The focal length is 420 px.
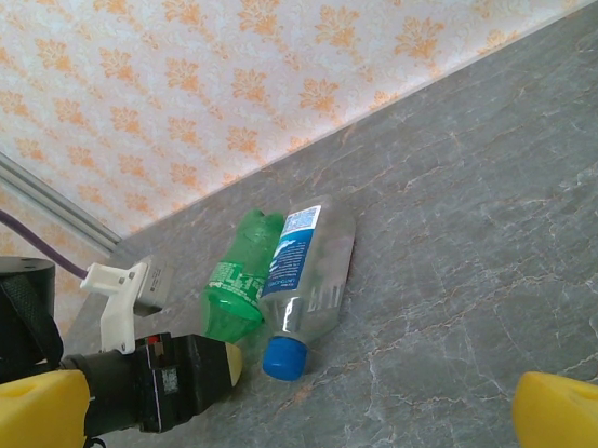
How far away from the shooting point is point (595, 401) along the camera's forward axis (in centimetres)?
7.5

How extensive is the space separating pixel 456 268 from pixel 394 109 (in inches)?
9.90

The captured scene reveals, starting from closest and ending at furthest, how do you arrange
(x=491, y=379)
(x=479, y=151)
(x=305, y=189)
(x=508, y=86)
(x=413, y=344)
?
(x=491, y=379) → (x=413, y=344) → (x=479, y=151) → (x=508, y=86) → (x=305, y=189)

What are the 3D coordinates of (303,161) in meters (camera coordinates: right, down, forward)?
(0.006, -0.081, 0.554)

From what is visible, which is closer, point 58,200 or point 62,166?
point 62,166

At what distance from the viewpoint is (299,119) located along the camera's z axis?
1.954ft

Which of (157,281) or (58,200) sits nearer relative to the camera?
(157,281)

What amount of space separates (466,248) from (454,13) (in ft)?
0.963

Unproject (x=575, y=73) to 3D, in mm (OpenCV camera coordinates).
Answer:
(229, -124, 348)

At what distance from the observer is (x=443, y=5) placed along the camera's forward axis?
45.7 centimetres

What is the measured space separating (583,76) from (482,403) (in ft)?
0.908

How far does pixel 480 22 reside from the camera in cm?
46.1

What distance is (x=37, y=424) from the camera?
0.076m

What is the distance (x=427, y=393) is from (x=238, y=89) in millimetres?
461

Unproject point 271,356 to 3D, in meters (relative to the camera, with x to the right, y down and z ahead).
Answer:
(-0.019, 0.096, 0.301)

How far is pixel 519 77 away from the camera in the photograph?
39.1cm

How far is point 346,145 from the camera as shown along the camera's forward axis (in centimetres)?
51.1

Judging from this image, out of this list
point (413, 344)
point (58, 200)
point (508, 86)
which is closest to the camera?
point (413, 344)

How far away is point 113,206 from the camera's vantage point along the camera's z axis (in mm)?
821

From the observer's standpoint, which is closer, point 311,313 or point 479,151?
point 311,313

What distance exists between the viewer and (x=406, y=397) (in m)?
0.265

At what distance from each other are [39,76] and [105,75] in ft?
0.361

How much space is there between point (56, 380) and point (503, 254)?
0.276m
